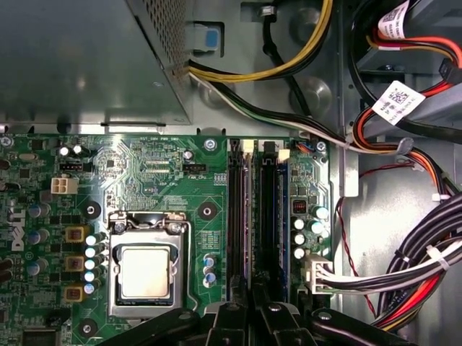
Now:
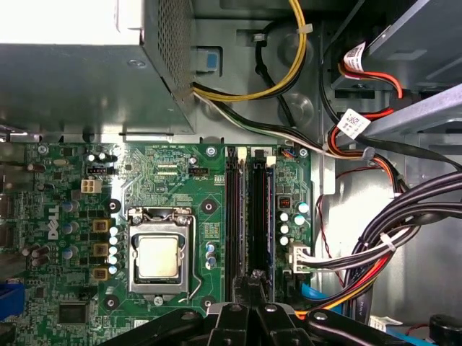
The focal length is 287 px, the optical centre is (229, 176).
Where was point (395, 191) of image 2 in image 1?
[440, 192]
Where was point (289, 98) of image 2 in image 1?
[303, 82]
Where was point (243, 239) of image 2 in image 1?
[249, 251]
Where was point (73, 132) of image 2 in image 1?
[46, 122]
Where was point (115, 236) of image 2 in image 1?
[93, 246]
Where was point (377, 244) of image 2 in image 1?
[422, 260]
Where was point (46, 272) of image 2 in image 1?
[8, 290]
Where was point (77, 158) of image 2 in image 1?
[49, 153]
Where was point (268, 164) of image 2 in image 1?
[281, 159]
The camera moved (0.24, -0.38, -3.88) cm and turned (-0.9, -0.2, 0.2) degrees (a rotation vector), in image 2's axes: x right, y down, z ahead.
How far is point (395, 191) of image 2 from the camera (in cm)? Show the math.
In image 1: (440, 192)
Lens distortion: small
Corrected for the turn = (440, 192) rotated by (0.9, 0.2, -0.2) degrees = (441, 187)
Shift in x = 441 - 395 = 46 px
Pixels from centre = 441 - 229 = 212 px
Depth = (focal length * move right - pixels from centre * move ahead) / shift = (287 * 0.24 - 212 * (-3.88)) / 46 = (68.88 - (-822.56)) / 46 = 891.44 / 46 = 19.4 cm
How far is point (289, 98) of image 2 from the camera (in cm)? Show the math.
In image 1: (303, 82)
Lens distortion: small
Corrected for the turn = (303, 82) rotated by (0.9, 0.2, -0.2) degrees = (304, 77)
Shift in y = 77 - 98 = -21 px
Pixels from centre = 77 - 176 = -99 px
Depth = (focal length * move down - pixels from centre * move ahead) / shift = (287 * (-0.38) - (-99) * (-3.88)) / (-21) = (-109.06 - 384.12) / (-21) = -493.18 / (-21) = 23.5 cm
